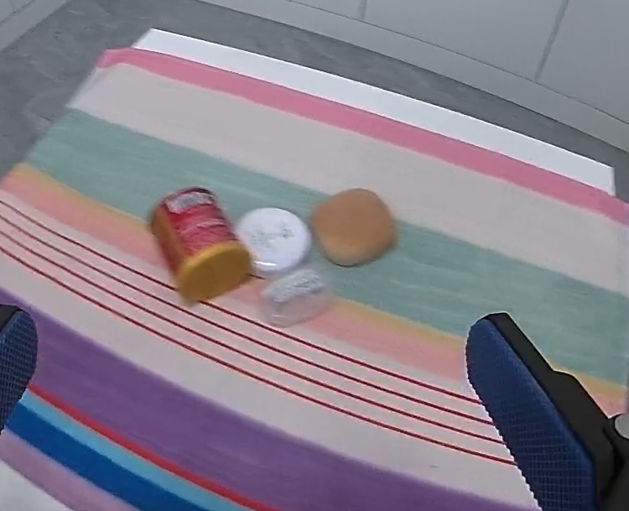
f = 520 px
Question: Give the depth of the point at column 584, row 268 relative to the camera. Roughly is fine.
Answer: 41 cm

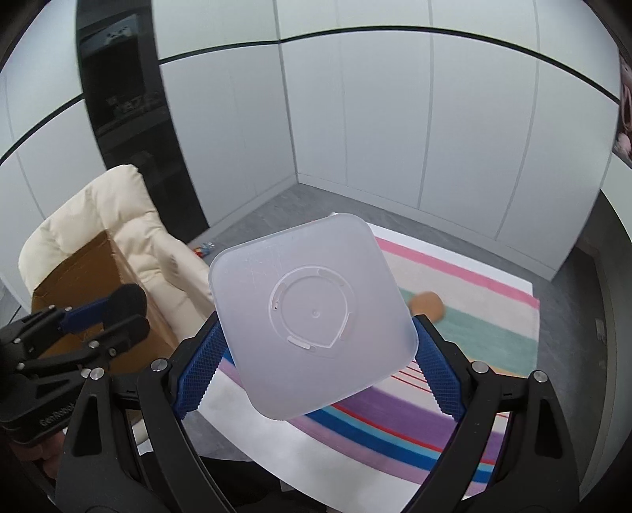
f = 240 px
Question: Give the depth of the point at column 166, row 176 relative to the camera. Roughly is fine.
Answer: 98 cm

